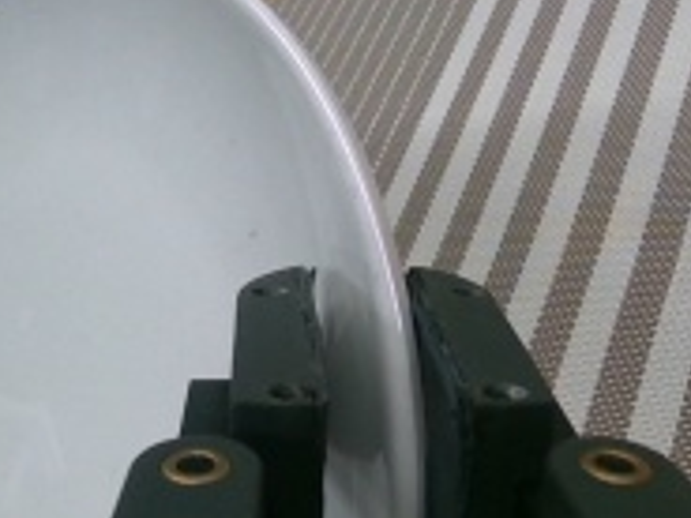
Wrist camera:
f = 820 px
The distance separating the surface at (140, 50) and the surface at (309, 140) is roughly 6.0cm.
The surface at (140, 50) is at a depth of 14.5cm.
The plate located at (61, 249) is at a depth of 17.1cm.
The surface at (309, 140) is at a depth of 10.0cm.
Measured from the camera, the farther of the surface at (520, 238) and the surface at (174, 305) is the surface at (520, 238).
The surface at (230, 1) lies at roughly 10.9cm from the camera.
